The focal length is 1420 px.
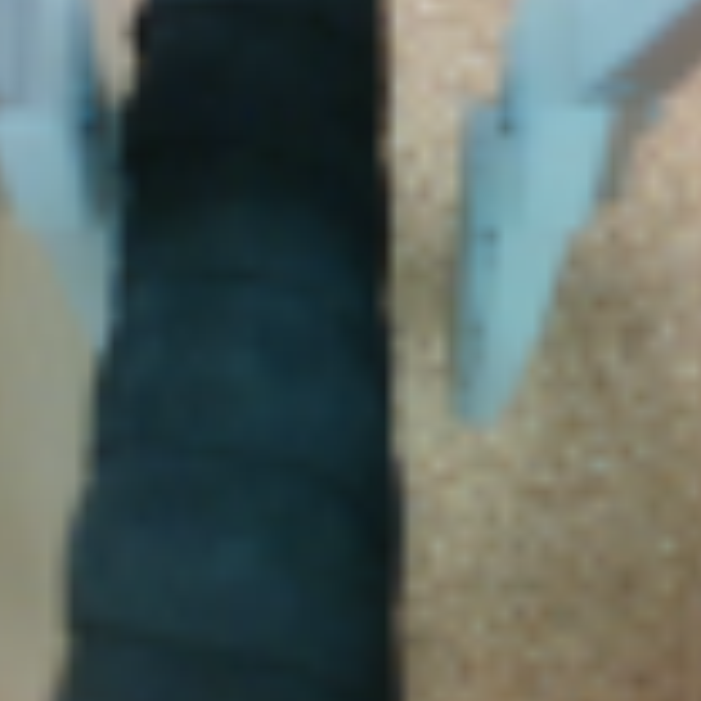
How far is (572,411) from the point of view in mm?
302

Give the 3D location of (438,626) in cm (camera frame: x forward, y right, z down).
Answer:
(28.3, 1.7, 5.5)

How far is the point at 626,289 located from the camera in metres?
0.313

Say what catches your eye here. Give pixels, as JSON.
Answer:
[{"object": "black drawer handle", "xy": [276, 492]}]

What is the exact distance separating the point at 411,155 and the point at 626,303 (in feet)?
0.217

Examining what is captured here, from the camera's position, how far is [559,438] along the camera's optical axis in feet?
0.981

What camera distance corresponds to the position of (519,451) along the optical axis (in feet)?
0.983

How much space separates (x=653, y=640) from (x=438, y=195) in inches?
4.58

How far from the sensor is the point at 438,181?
0.335 m

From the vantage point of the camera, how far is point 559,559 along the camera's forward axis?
28.6 cm

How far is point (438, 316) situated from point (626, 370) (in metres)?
0.044

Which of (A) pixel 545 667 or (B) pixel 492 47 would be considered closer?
(A) pixel 545 667

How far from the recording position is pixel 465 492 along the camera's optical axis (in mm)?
297

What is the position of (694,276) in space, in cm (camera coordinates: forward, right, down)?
(31.2, 7.5, -1.6)

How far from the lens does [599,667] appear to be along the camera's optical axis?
0.273 metres
